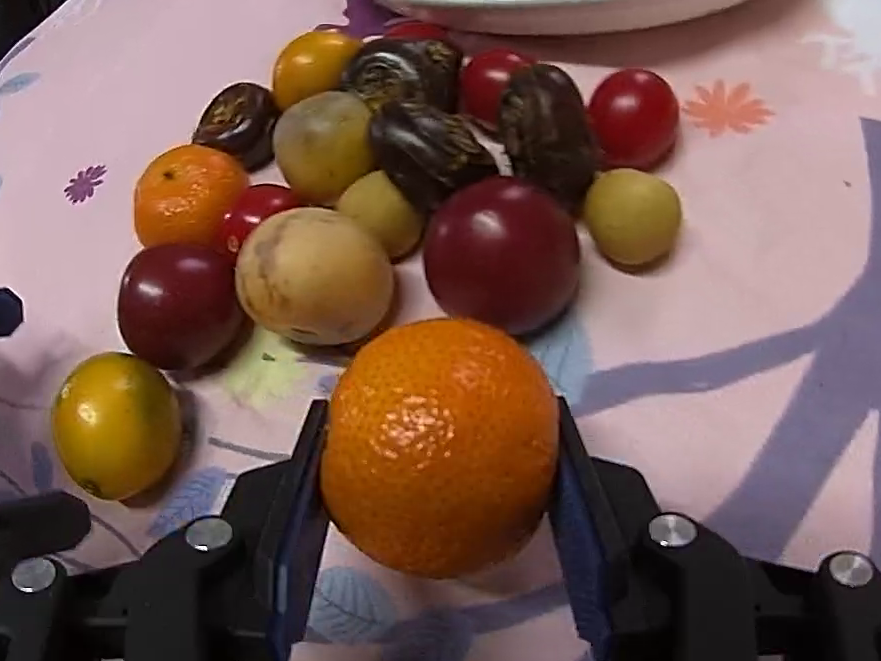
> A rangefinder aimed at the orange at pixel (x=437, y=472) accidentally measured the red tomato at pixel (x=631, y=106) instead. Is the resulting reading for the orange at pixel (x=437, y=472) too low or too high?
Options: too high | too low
too high
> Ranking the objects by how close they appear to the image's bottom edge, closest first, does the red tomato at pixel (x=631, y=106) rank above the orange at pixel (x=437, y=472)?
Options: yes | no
no
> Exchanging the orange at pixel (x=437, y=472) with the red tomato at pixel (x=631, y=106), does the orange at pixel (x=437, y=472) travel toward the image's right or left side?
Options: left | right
right
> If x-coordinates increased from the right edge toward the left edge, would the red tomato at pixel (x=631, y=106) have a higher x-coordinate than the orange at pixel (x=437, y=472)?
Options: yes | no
no
